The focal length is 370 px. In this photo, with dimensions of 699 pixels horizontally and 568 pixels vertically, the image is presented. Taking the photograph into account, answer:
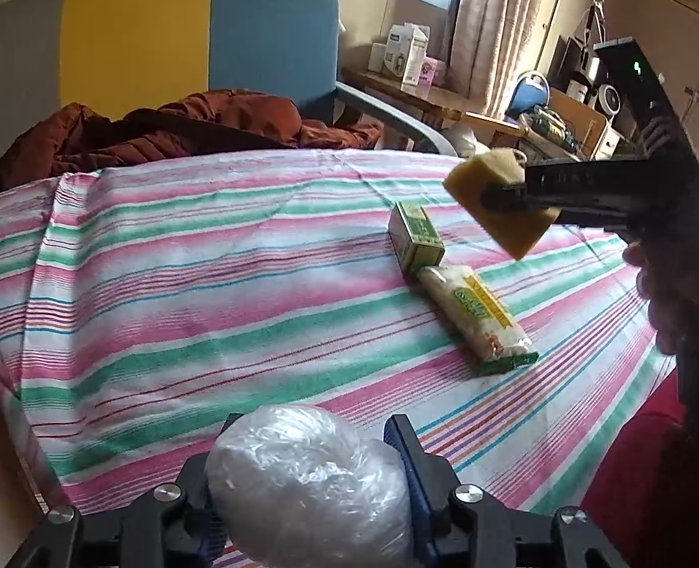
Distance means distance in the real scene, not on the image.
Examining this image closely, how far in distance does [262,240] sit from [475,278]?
0.585ft

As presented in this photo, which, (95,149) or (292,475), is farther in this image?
(95,149)

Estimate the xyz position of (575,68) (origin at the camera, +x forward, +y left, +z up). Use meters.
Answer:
(1.814, -1.537, 1.487)

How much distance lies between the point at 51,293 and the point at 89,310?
4.2 cm

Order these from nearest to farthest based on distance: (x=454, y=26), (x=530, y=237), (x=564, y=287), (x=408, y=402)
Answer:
1. (x=408, y=402)
2. (x=530, y=237)
3. (x=564, y=287)
4. (x=454, y=26)

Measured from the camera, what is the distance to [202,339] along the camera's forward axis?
206 mm

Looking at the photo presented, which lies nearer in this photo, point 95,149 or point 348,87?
point 95,149

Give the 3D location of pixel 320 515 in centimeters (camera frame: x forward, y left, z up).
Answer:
(7.3, 0.6, -5.3)

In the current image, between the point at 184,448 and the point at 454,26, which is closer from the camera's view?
the point at 184,448

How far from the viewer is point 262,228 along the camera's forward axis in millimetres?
311

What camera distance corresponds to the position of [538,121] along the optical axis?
152.1cm

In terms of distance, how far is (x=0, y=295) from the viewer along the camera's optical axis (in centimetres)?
18.5

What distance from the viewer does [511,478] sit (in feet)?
0.585

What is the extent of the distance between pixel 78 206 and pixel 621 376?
56.9 cm

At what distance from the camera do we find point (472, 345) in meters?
0.248

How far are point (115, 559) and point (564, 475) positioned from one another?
0.795 feet

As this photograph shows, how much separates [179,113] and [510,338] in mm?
533

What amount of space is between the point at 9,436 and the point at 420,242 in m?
0.318

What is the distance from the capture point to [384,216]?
384 mm

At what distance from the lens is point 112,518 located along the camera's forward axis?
2.36 inches

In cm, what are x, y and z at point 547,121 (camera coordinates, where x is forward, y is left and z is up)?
(154.1, -100.7, 84.1)

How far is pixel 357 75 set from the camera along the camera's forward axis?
45.95 inches

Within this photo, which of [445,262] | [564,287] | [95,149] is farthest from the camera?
[95,149]
